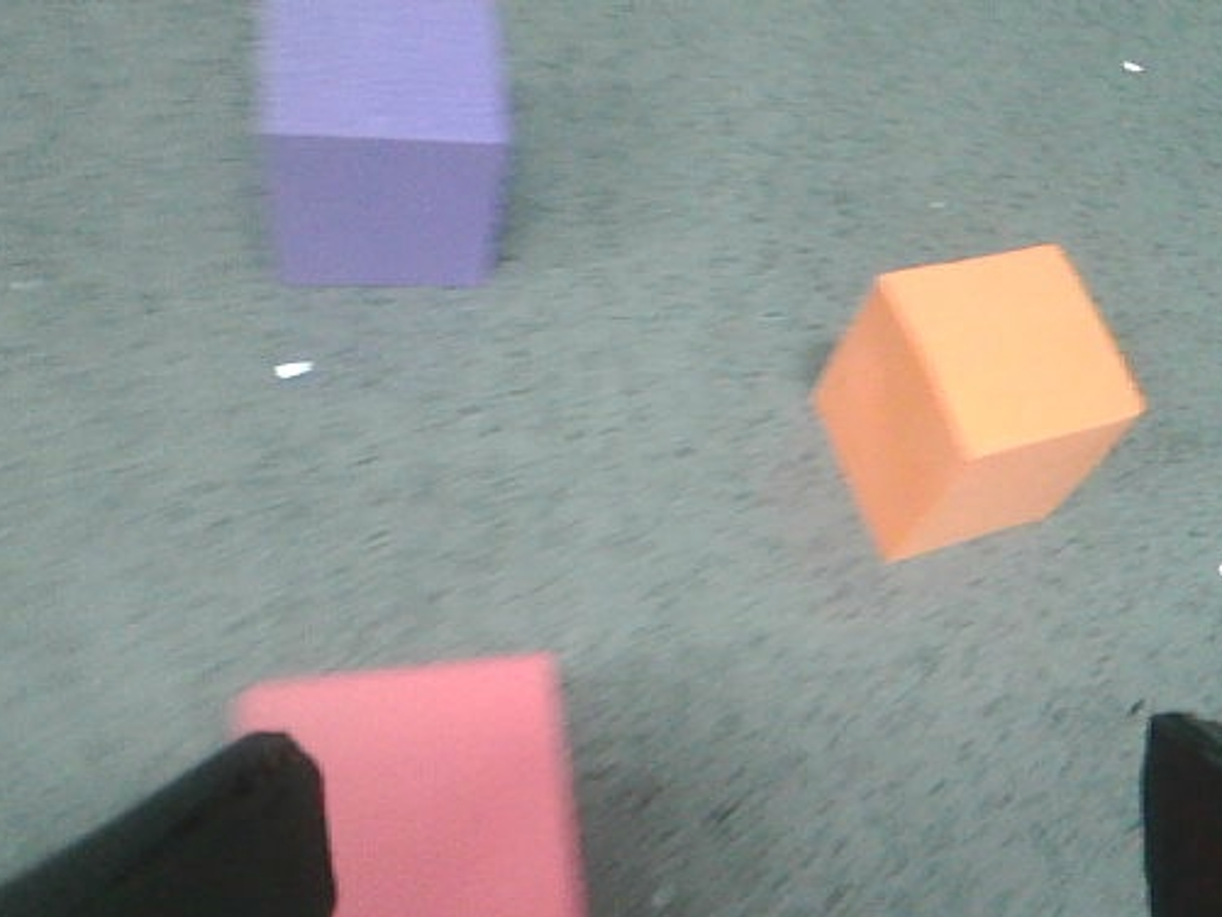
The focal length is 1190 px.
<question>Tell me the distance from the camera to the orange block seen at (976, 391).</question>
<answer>31.6 cm</answer>
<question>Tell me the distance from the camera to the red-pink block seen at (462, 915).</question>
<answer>22.3 cm</answer>
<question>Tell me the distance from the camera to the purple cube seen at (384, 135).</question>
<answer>30.8 cm</answer>
